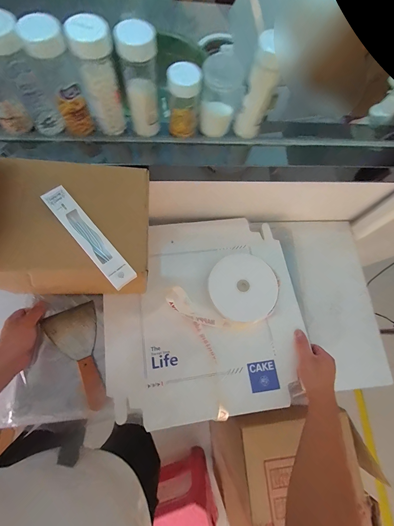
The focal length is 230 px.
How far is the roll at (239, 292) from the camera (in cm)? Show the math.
Edge pixels: (207, 288), (278, 288)
Physical size ≈ 15.0 cm
Apparent size = 278 - 207 = 71 px
Depth = focal length × physical size / apparent size = 230 × 15.0 / 71 = 48.6 cm
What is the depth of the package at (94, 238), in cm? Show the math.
Edge pixels: (50, 190), (128, 284)
Physical size ≈ 16.3 cm
Apparent size = √((128 - 50)² + (284 - 190)²) = 122 px
Depth = focal length × physical size / apparent size = 230 × 16.3 / 122 = 30.7 cm
